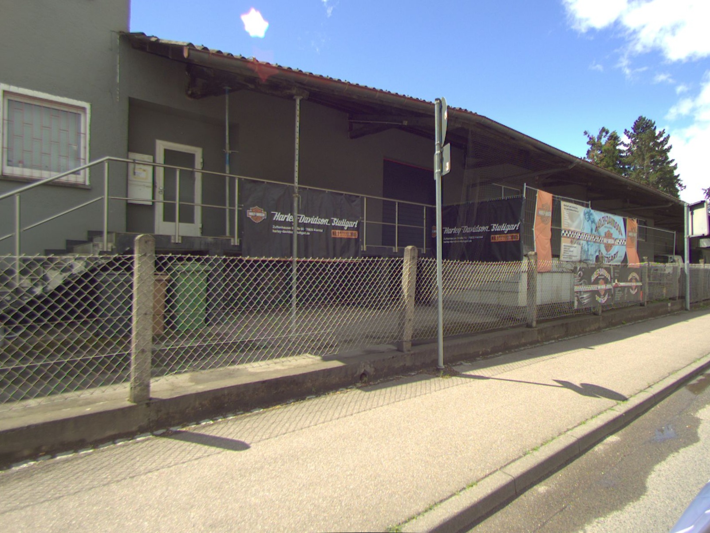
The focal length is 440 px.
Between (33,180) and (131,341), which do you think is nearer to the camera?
(131,341)

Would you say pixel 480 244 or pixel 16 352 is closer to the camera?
pixel 16 352

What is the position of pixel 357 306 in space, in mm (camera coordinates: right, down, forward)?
(61, 921, 10679)

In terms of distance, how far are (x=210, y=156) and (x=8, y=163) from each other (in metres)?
3.50

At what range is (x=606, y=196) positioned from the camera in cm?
1867

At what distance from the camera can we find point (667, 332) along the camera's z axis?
8725 millimetres

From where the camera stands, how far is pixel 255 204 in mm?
7999

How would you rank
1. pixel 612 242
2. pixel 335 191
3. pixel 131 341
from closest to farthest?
pixel 131 341 < pixel 335 191 < pixel 612 242

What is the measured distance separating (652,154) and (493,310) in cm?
6689

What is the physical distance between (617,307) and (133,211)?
1200cm

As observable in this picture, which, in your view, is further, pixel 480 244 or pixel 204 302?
pixel 480 244

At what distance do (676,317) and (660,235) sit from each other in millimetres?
26749

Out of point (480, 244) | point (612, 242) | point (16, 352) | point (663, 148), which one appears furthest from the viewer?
point (663, 148)

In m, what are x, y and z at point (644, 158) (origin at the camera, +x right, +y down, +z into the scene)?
(40.89, -14.60, 60.54)

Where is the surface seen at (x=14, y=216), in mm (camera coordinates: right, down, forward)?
(-5400, -763, 7185)

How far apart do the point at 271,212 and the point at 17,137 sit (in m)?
4.21

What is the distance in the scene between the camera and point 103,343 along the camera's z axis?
19.8 feet

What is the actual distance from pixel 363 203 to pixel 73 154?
651cm

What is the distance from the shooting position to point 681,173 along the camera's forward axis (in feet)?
197

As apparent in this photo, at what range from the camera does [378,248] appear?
10.0 meters

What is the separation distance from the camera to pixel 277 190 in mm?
8279

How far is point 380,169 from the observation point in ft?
40.1

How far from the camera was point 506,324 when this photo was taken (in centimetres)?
843
